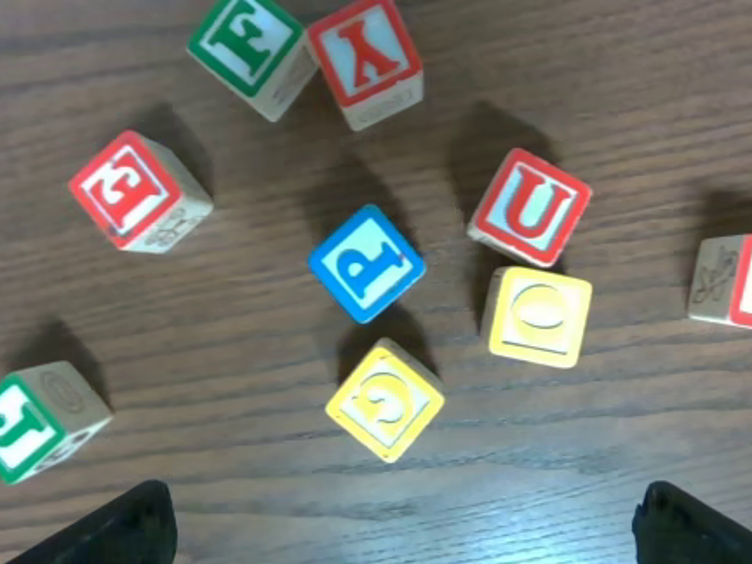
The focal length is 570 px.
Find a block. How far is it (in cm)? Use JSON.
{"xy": [40, 415], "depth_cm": 19.7}
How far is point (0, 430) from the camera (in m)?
0.20
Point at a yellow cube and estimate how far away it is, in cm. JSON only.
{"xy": [385, 402], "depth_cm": 19.2}
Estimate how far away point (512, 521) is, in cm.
22.4
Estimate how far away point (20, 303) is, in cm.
22.6
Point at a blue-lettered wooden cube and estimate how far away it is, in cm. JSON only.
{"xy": [366, 263], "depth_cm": 18.9}
